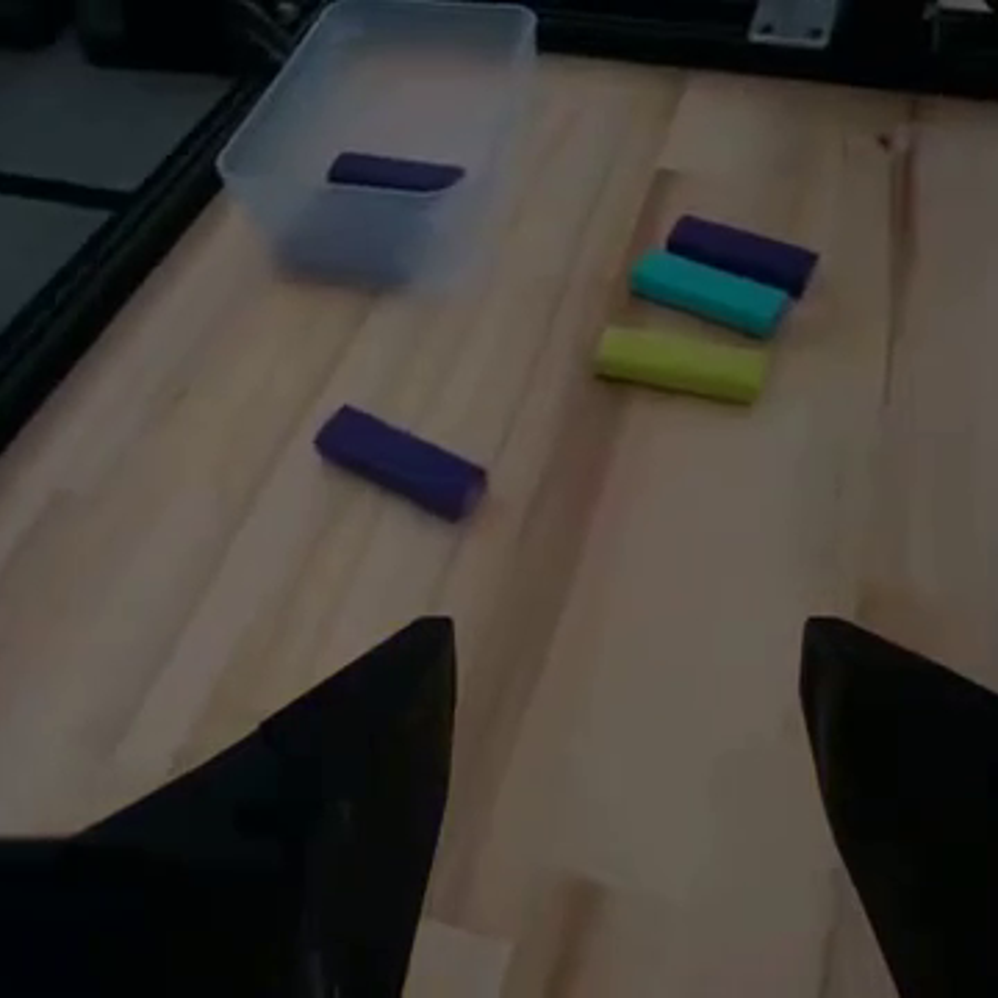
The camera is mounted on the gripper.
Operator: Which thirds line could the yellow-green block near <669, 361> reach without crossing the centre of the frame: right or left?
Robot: Right
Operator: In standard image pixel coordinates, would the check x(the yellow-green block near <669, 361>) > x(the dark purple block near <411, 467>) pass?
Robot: Yes
